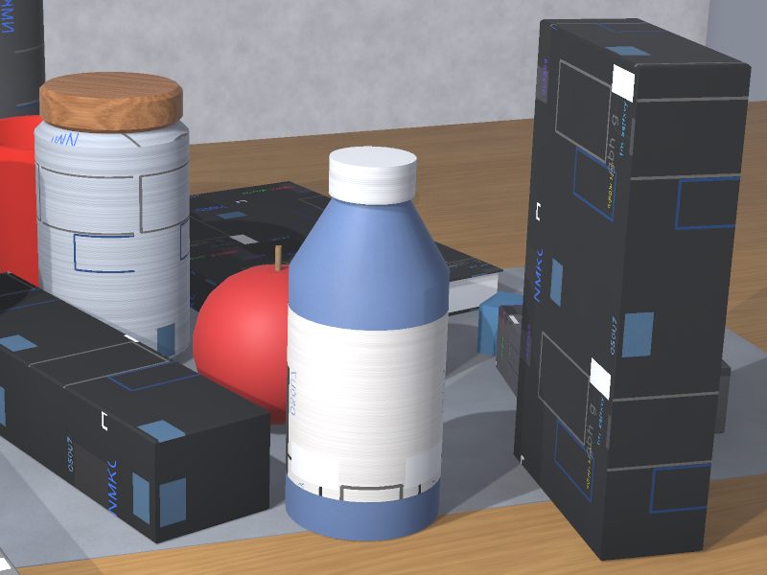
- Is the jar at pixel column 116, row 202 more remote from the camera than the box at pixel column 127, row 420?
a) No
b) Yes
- b)
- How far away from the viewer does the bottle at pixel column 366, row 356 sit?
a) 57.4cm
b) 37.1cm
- a)
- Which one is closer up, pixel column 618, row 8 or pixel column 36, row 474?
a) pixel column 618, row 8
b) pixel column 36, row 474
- b)
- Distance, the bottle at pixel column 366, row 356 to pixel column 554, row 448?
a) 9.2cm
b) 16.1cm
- a)
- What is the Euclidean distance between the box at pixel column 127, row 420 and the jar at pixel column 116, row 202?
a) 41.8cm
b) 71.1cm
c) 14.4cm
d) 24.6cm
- c)
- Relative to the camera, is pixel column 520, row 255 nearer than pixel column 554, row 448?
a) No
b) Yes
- a)
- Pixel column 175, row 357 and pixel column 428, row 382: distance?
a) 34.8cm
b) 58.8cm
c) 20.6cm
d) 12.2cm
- c)
